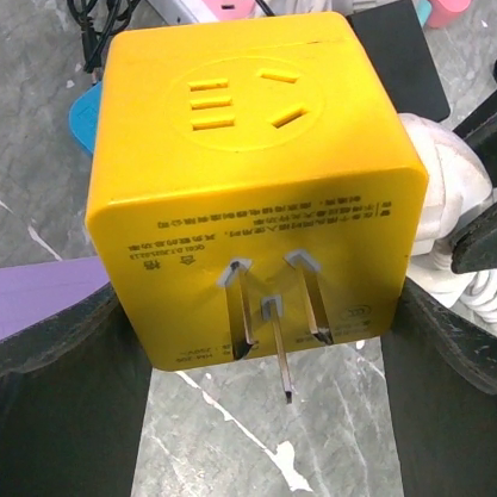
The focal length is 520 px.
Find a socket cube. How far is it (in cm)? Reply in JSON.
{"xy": [256, 140], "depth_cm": 9.1}
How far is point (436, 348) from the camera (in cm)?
8.9
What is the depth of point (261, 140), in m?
0.09
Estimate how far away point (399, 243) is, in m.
0.10
